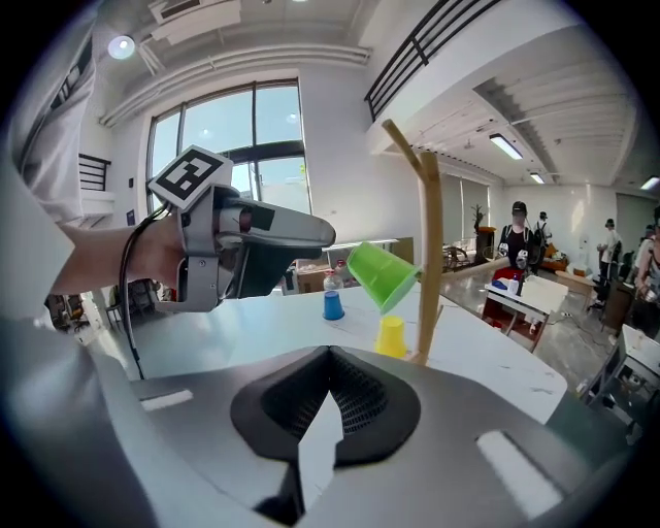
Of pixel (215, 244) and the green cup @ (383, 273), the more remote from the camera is the green cup @ (383, 273).
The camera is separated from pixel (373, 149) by 236.7 cm.
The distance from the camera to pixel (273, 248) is 15.8 cm.
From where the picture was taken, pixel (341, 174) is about 259.5 cm away.
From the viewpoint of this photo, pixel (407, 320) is 42.5 cm away.
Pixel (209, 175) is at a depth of 10.6 cm.
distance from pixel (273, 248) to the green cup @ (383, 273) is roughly 12.1 cm
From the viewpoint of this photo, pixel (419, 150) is 258.9 cm away.
